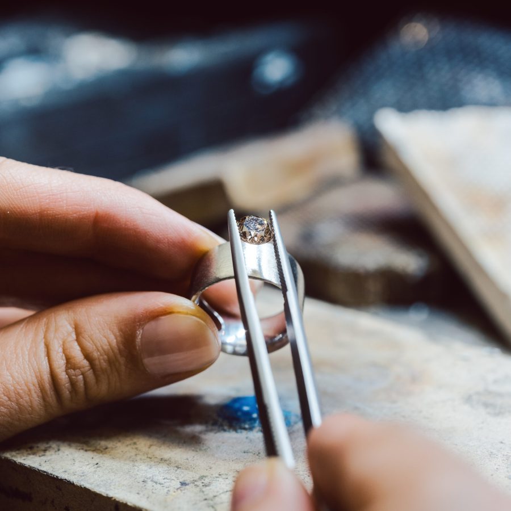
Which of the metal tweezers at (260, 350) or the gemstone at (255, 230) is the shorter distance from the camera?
Going with the metal tweezers.
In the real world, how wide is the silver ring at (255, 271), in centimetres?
Around 2.3 centimetres across.
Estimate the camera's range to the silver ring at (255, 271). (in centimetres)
Somewhere near 18.4 centimetres.
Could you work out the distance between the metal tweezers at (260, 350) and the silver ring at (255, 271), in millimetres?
I'd say 26 millimetres.
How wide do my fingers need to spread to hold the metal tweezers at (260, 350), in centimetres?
Around 1.0 centimetres across.
